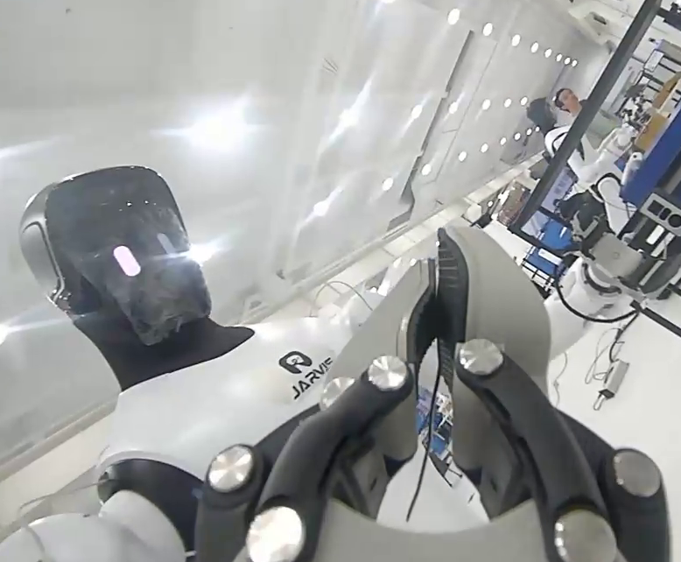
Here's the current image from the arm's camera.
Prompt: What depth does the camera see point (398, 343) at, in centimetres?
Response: Estimated at 9.8 centimetres.

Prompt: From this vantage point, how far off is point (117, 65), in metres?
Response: I'd estimate 3.589 metres.

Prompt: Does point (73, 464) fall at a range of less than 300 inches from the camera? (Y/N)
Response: Y

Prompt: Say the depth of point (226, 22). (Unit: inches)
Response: Approximately 150.7 inches.

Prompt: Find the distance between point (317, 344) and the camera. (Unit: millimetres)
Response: 557 millimetres or so.

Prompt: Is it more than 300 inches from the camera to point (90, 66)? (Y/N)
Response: N

